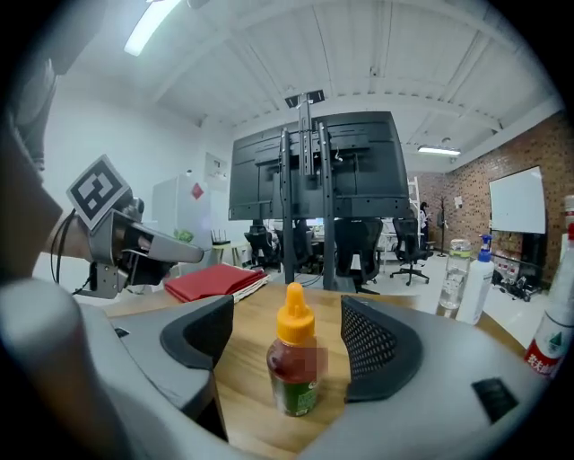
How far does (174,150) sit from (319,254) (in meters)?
2.983

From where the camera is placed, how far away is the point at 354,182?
28.30 inches

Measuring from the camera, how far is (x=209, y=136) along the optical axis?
6.517 feet

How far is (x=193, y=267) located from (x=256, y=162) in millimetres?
1505

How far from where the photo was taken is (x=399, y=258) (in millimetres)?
1987

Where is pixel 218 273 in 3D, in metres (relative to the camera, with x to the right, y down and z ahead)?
(-0.305, 0.198, 0.559)

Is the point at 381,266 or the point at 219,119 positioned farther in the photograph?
the point at 381,266

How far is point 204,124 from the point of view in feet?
6.337

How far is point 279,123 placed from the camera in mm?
2261

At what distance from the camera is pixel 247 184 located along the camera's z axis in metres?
1.002

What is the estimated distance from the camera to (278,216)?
34.43 inches

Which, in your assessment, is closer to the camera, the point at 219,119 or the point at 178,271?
the point at 178,271

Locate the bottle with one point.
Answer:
(293, 368)

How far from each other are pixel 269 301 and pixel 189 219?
1495 millimetres

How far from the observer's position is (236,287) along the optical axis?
1.450 ft

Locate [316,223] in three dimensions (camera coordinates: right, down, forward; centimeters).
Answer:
(70.4, -15.1, 313.4)

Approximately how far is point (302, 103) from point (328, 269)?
1055 mm

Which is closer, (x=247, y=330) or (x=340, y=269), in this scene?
(x=247, y=330)
